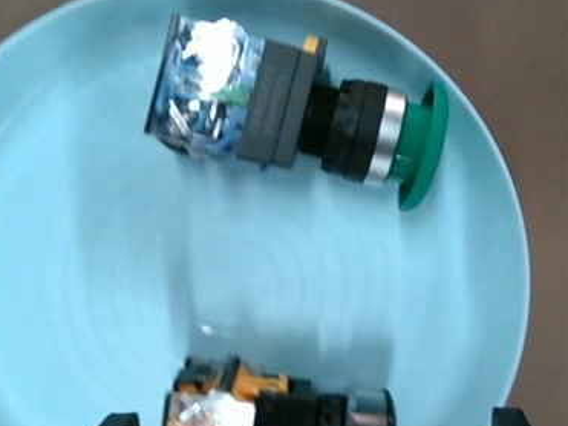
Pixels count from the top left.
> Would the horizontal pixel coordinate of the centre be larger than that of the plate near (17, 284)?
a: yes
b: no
a: yes
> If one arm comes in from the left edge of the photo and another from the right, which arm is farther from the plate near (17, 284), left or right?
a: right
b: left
a: right
